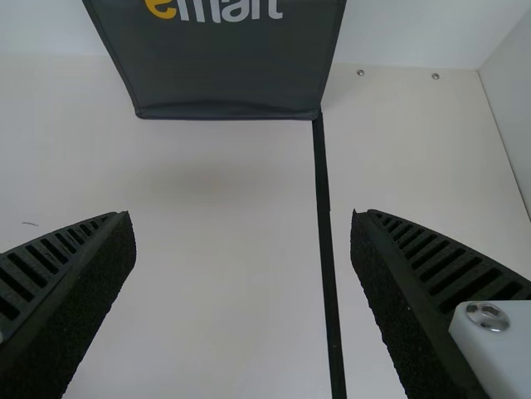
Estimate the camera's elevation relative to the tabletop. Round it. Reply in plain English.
The camera is 0.43 m above the tabletop.
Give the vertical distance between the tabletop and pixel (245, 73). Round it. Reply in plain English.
Pixel (245, 73) is 0.10 m above the tabletop.
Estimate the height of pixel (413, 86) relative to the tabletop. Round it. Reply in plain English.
Pixel (413, 86) is 0.00 m above the tabletop.
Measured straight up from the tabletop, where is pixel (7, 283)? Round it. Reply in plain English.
Measured up from the tabletop, pixel (7, 283) is at 0.35 m.
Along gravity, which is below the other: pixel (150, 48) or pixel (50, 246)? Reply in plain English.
The one that's lower is pixel (150, 48).
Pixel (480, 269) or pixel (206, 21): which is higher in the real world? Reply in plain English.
The one that's higher is pixel (480, 269).
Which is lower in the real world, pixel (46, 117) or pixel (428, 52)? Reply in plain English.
Of pixel (46, 117) and pixel (428, 52), pixel (46, 117) is lower.
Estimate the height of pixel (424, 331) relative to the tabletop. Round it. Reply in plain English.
Pixel (424, 331) is 0.36 m above the tabletop.
